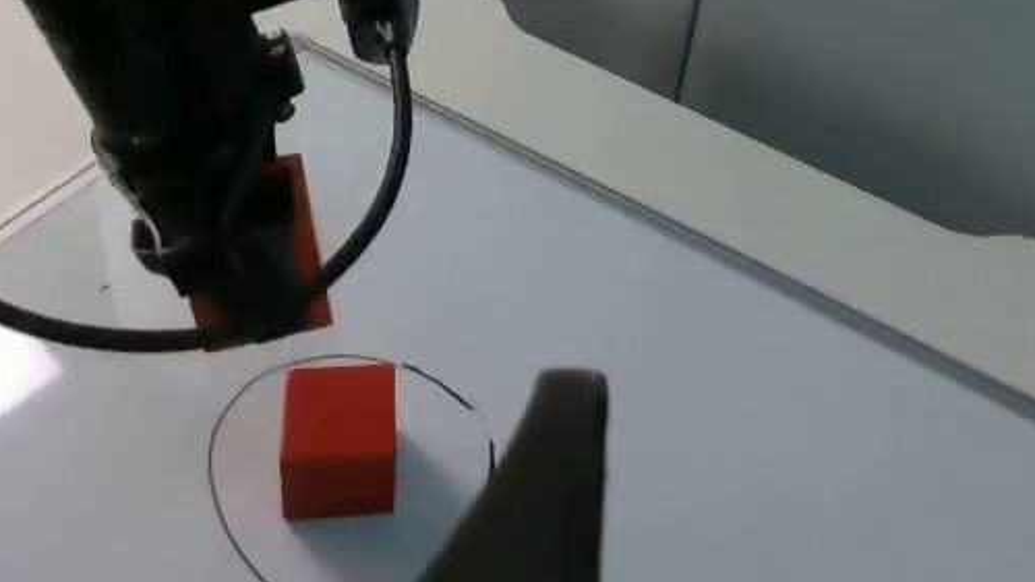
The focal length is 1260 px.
the red cube located at (338,435) span ... 0.069m
the orange cube located at (309,224) depth ... 0.463m
width (the red cube located at (338,435)) ... 0.049m
